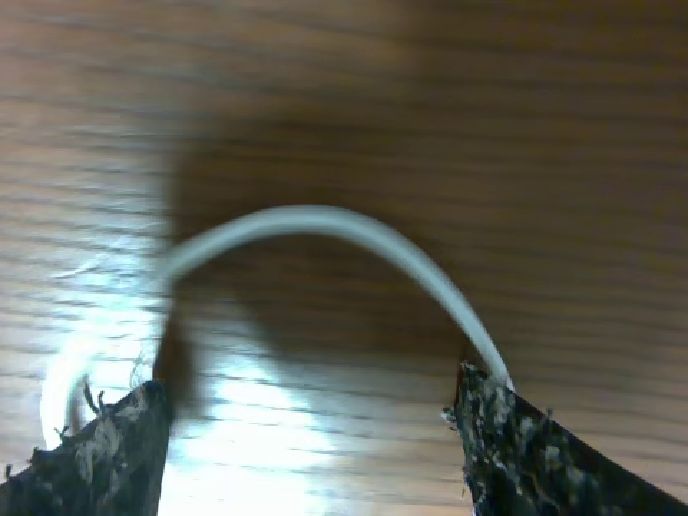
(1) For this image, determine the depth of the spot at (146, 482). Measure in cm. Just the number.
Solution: 7.9
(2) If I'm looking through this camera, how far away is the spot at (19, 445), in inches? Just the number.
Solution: 3.7
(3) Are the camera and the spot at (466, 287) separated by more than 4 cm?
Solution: yes
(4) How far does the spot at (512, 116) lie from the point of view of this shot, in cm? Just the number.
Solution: 8.6
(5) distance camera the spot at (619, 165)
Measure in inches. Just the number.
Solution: 3.6
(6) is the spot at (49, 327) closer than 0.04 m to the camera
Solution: no
